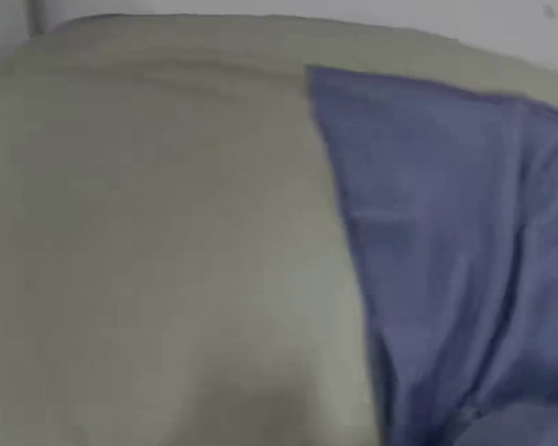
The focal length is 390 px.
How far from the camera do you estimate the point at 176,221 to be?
0.746 feet

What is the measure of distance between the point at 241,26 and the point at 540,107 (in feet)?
1.791

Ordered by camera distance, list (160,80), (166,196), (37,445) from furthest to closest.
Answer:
(160,80), (166,196), (37,445)

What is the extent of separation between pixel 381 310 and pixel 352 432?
0.063 metres

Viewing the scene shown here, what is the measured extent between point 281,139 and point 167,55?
303 millimetres

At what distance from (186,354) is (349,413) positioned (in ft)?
0.249

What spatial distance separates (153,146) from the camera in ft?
0.971

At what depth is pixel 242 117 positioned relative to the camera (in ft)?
1.101

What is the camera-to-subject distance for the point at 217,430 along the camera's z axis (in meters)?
0.137

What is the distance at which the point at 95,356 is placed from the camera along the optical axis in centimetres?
15.9

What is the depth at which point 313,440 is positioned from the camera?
5.29 inches

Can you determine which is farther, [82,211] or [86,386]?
[82,211]

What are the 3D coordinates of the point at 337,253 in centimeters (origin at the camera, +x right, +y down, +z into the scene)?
(3.2, 1.6, 21.1)

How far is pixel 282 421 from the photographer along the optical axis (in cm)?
14.0

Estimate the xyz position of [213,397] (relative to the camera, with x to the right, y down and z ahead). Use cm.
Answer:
(-2.9, 7.1, 14.8)

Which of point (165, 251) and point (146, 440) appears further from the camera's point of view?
point (165, 251)

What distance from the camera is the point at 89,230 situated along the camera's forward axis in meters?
0.221

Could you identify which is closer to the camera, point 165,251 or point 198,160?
point 165,251

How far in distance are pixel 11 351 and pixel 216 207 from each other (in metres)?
0.142

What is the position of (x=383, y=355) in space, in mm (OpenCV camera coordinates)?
(47, 60, 162)

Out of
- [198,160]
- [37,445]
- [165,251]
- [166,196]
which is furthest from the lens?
[198,160]

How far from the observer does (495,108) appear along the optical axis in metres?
0.395

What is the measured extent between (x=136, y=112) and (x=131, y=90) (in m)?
0.066
